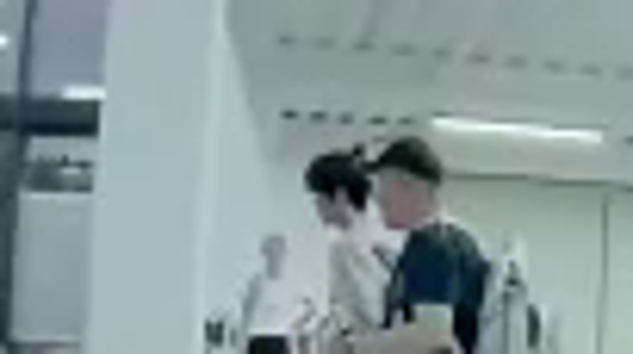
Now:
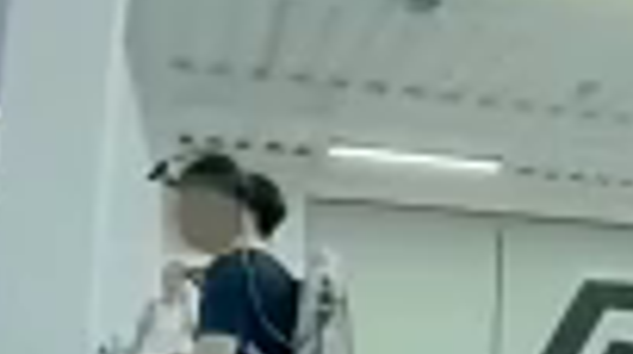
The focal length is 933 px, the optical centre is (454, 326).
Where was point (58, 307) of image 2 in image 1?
[165, 282]
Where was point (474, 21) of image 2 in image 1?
out of view
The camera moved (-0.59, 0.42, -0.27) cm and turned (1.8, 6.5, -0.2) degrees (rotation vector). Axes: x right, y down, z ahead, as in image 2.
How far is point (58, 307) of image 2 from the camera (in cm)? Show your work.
Same point in image 1: (165, 282)
Lens distortion: too large to triangulate
Depth by eye ≈ 196.5 cm
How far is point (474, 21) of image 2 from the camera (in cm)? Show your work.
Same point in image 1: out of view, so can't triangulate
Depth by eye ≈ 417.1 cm
